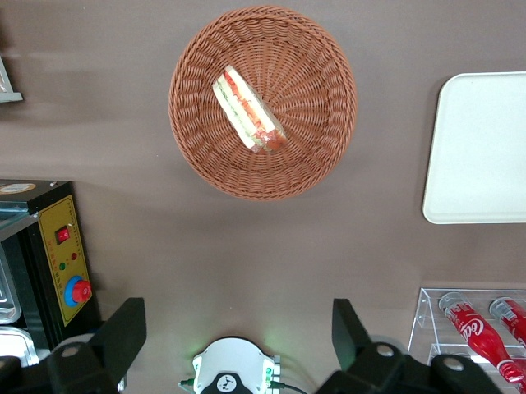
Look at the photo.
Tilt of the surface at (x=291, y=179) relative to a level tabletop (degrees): 57 degrees
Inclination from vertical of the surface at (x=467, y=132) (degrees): 90 degrees
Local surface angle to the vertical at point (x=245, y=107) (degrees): 46 degrees
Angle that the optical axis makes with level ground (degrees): 70 degrees
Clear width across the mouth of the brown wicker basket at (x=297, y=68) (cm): 27.3 centimeters
